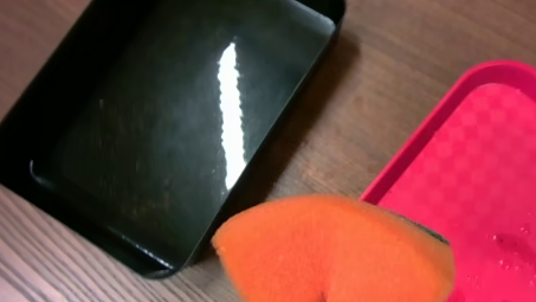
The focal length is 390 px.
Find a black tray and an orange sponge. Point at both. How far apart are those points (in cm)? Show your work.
Black tray: at (137, 126), depth ~ 33.0 cm
Orange sponge: at (340, 271), depth ~ 8.6 cm
Gap in the image plane ~ 18.4 cm
Depth gap = 33.0 - 8.6 = 24.4 cm
Distance = sqrt(gap in the image plane**2 + depth gap**2) = sqrt(18.4**2 + 24.4**2) = 30.6 cm
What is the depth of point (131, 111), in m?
0.332
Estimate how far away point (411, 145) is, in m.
0.306
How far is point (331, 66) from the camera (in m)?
0.339
